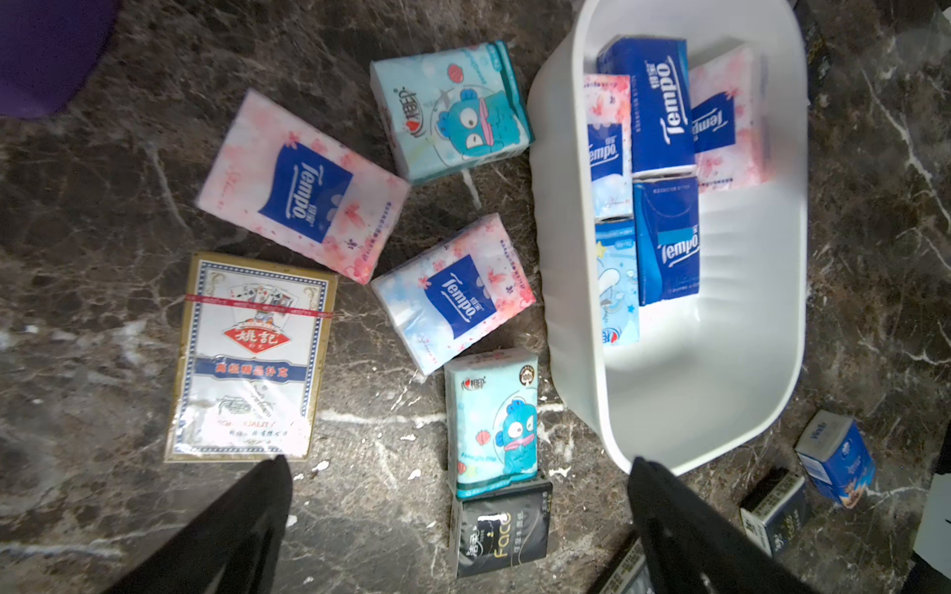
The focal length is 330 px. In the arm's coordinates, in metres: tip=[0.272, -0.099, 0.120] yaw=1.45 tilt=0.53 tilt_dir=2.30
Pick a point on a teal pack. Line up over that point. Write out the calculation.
Teal pack: at (450, 104)
Spot straight below the gripper: (400, 367)
Offset right in the picture ≈ 0.022 m
Offset up in the picture ≈ 0.130 m
Picture right, in the arm's axes = (cos(yaw), sin(yaw)) = (cos(1.45), sin(1.45)) = (0.121, 0.993)
Picture up, in the arm's axes = (-sin(yaw), cos(yaw)) = (-0.993, 0.121)
Move = offset right × picture right + offset up × picture up = 0.022 × (0.121, 0.993) + 0.130 × (-0.993, 0.121) = (-0.126, 0.038) m
Goal = tip + move = (0.272, -0.099) + (-0.126, 0.038) = (0.146, -0.061) m
Length of the move = √((-0.126)² + 0.038²) = 0.132 m
Lined up before moving (within 0.02 m)? 0.132 ≥ 0.02, so no
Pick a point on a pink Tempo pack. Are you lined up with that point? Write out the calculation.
Pink Tempo pack: at (289, 184)
Spot straight below the gripper: (400, 367)
Offset right in the picture ≈ -0.050 m
Offset up in the picture ≈ 0.089 m
Picture right, in the arm's axes = (cos(yaw), sin(yaw)) = (cos(1.45), sin(1.45)) = (0.121, 0.993)
Picture up, in the arm's axes = (-sin(yaw), cos(yaw)) = (-0.993, 0.121)
Move = offset right × picture right + offset up × picture up = -0.050 × (0.121, 0.993) + 0.089 × (-0.993, 0.121) = (-0.094, -0.039) m
Goal = tip + move = (0.272, -0.099) + (-0.094, -0.039) = (0.178, -0.138) m
Length of the move = √((-0.094)² + (-0.039)²) = 0.102 m
Lined up (within 0.02 m)? 0.102 ≥ 0.02, so no
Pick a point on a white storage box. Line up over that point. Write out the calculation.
White storage box: at (675, 397)
Spot straight below the gripper: (400, 367)
Offset right in the picture ≈ 0.196 m
Offset up in the picture ≈ -0.036 m
Picture right, in the arm's axes = (cos(yaw), sin(yaw)) = (cos(1.45), sin(1.45)) = (0.121, 0.993)
Picture up, in the arm's axes = (-sin(yaw), cos(yaw)) = (-0.993, 0.121)
Move = offset right × picture right + offset up × picture up = 0.196 × (0.121, 0.993) + (-0.036) × (-0.993, 0.121) = (0.059, 0.190) m
Goal = tip + move = (0.272, -0.099) + (0.059, 0.190) = (0.331, 0.091) m
Length of the move = √(0.059² + 0.190²) = 0.199 m
Lined up before moving (within 0.02 m)? 0.199 ≥ 0.02, so no
